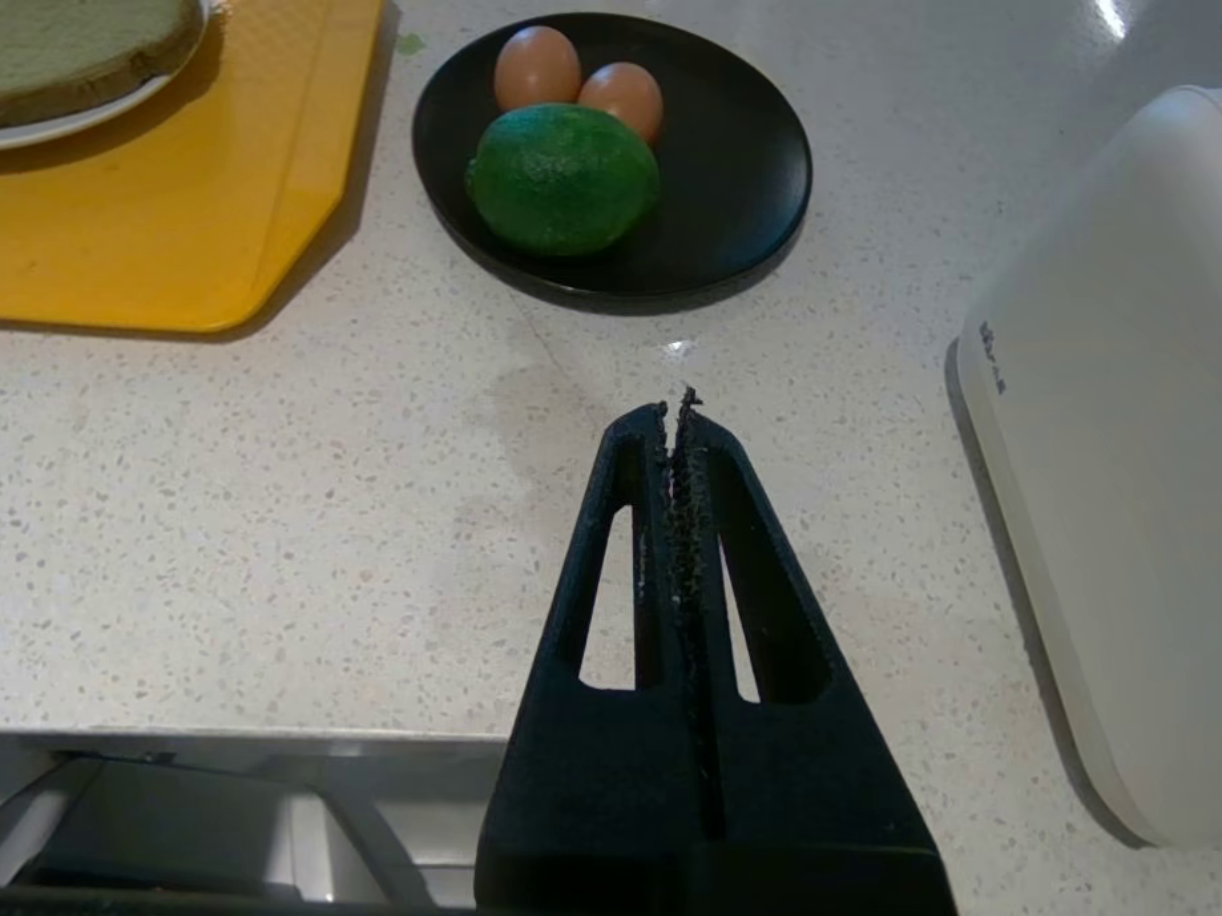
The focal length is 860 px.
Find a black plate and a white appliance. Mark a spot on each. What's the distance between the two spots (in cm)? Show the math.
Black plate: at (714, 234), depth ≈ 41.9 cm
White appliance: at (1198, 337), depth ≈ 25.3 cm
Gap in the image plane ≈ 14.2 cm
Depth gap = 41.9 - 25.3 = 16.6 cm
Distance = √(gap in the image plane² + depth gap²) = √(14.2² + 16.6²) = 21.8 cm
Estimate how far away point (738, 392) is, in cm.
39.1
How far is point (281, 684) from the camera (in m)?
0.311
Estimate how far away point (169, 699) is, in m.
0.304
